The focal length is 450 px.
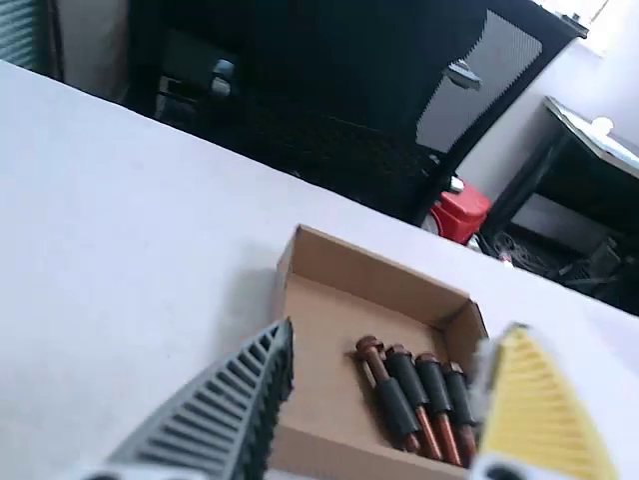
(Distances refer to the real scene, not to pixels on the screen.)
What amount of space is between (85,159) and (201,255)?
0.130 m

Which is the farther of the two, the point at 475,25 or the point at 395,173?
the point at 395,173

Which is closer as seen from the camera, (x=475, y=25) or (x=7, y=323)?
(x=7, y=323)

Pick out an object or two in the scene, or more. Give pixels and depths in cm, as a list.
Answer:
- box floor [324, 335]: 31.6 cm

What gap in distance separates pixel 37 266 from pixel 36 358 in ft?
0.217

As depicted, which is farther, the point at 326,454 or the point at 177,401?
the point at 326,454

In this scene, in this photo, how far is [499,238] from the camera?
6.033ft

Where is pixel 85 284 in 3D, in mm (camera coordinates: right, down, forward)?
(-144, 27, 276)

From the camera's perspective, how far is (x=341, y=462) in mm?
227

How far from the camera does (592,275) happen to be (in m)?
1.841

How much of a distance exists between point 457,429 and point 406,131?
0.579 metres

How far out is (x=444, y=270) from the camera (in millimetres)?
451

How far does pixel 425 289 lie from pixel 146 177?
247 millimetres

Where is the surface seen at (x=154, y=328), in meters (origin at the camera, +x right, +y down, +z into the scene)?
(-0.100, 0.053, 0.271)

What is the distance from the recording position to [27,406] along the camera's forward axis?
21.2 centimetres

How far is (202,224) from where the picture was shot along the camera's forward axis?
0.360 metres

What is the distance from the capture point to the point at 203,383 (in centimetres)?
9.8

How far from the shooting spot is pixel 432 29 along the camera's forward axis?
667mm
